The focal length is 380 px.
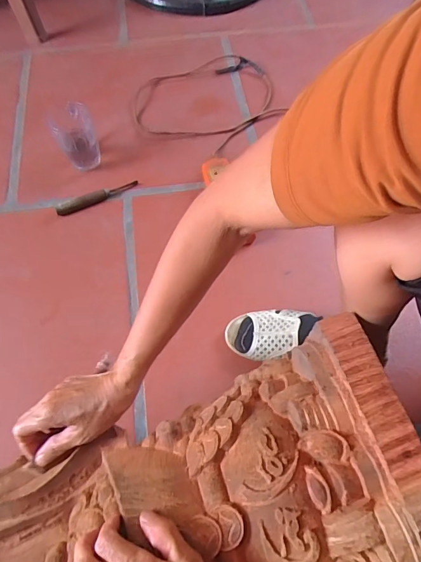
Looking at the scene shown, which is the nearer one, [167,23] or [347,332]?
[347,332]

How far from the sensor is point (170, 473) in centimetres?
37.6

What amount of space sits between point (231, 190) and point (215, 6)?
3.299 ft

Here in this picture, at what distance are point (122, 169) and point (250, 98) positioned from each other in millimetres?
349

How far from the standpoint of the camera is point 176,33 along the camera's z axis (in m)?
1.014

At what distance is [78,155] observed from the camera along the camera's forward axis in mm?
757

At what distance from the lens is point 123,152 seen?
816mm

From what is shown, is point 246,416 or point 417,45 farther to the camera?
point 246,416

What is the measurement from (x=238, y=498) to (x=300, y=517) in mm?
57

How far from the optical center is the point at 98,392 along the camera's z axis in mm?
404

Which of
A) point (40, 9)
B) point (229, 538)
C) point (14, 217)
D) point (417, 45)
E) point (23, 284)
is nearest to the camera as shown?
point (417, 45)

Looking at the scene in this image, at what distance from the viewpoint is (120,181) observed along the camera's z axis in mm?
819

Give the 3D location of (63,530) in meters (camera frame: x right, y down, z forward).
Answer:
(-0.153, 0.259, 0.390)

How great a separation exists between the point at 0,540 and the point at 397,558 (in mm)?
375

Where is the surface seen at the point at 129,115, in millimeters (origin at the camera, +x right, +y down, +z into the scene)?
(-183, -374, 859)

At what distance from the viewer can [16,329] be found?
0.652 m

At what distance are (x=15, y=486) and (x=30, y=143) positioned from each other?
2.370ft

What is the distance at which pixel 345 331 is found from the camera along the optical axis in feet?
1.326

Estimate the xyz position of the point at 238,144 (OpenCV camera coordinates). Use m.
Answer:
(0.063, -0.306, 0.851)

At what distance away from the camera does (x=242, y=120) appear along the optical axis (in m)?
0.863

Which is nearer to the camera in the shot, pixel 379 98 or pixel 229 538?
pixel 379 98

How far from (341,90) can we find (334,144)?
0.028 meters

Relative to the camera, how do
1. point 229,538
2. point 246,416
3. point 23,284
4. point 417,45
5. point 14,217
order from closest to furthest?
point 417,45 < point 229,538 < point 246,416 < point 23,284 < point 14,217
